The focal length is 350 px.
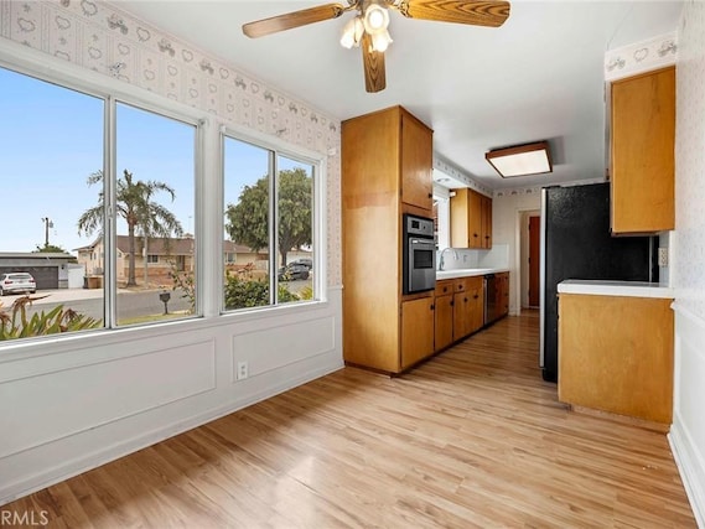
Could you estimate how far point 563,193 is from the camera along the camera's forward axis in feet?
9.49

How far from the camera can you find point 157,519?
1440mm

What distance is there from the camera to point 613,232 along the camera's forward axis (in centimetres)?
225

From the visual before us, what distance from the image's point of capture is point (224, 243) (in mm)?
2542

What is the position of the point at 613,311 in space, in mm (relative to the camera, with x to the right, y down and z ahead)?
(1677, 301, 2214)

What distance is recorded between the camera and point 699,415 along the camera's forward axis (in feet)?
5.00

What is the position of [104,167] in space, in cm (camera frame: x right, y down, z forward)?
(-139, -54, 197)

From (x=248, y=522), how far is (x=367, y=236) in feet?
7.75

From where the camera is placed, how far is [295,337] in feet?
9.71

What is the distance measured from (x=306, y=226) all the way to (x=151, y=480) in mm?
2158

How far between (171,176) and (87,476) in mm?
1715

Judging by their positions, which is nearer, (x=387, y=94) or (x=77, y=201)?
(x=77, y=201)

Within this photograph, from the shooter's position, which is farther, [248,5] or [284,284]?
[284,284]

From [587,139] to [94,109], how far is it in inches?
178

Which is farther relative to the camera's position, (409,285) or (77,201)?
(409,285)

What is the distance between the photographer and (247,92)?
2.61m

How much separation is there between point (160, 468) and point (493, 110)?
360 centimetres

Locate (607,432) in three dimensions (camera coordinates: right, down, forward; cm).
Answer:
(154, 101, 208)

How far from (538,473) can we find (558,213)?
2046 mm

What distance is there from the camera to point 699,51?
5.16ft

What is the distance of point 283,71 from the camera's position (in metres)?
2.54

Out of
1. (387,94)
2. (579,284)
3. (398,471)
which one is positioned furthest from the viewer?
(387,94)

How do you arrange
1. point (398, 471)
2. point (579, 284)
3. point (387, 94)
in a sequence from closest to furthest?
point (398, 471)
point (579, 284)
point (387, 94)
